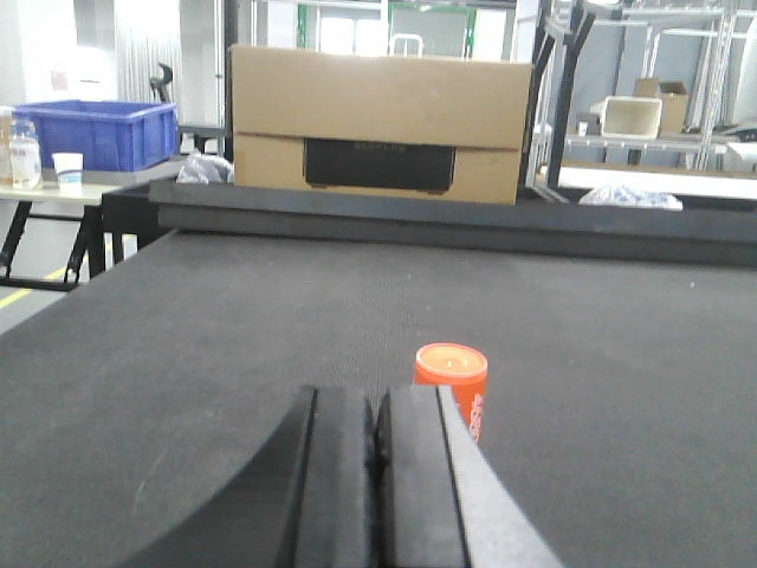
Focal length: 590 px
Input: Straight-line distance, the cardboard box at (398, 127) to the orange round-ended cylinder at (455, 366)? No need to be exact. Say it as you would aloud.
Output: sixty-one centimetres
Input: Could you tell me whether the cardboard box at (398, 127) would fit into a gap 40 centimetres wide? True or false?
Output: true
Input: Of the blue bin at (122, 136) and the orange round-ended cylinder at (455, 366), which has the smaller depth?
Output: the orange round-ended cylinder
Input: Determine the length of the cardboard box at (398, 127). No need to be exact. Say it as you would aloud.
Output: forty-six centimetres
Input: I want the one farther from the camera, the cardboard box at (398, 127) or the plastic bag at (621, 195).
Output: the plastic bag
